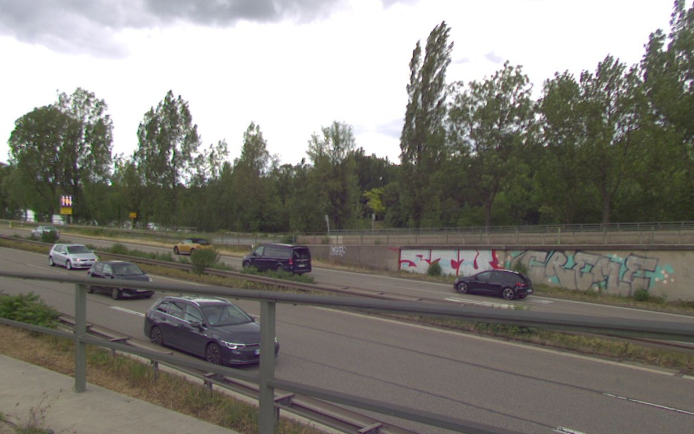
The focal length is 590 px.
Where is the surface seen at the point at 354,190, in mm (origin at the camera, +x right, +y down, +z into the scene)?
(909, -3090, 72035)

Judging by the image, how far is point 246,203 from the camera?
7743 centimetres

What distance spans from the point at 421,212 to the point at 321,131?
15720 mm

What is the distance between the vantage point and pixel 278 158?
74452 mm

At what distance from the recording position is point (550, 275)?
3425 centimetres

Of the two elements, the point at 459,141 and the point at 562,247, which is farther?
the point at 459,141

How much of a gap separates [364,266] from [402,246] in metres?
6.44

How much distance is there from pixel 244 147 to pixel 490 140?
134 feet

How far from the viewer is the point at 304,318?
22469mm

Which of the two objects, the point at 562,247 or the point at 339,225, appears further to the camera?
the point at 339,225

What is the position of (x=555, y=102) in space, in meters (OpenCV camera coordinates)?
(14.56, -7.78, 41.40)

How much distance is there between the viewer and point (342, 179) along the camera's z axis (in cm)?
6451

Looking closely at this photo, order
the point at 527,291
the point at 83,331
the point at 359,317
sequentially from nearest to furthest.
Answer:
the point at 83,331 → the point at 359,317 → the point at 527,291

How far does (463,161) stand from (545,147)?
235 inches

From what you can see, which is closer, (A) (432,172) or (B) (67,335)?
(B) (67,335)

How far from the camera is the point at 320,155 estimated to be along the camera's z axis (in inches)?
2526

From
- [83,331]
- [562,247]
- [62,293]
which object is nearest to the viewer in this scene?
[83,331]

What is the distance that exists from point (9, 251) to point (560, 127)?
44.2 m

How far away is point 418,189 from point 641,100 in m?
24.5

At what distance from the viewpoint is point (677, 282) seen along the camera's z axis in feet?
98.3

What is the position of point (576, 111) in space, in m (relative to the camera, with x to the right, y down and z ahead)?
(14.70, -6.55, 38.07)

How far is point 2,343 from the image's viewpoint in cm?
1604

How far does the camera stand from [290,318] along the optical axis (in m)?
22.4
